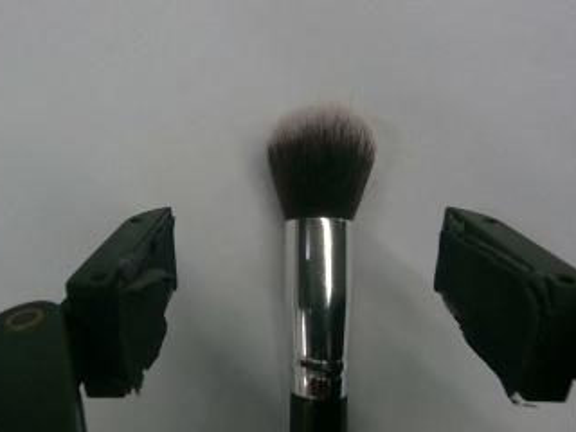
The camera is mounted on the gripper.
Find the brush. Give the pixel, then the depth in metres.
<317, 270>, 0.098 metres
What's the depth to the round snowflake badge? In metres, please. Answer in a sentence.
I'd need a view that shows the round snowflake badge, and this one doesn't.
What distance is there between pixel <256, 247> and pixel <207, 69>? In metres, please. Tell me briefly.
Straight-line distance, pixel <256, 247> to pixel <207, 69>: 0.070 metres.
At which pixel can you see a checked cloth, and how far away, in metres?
The camera can't see the checked cloth from here.
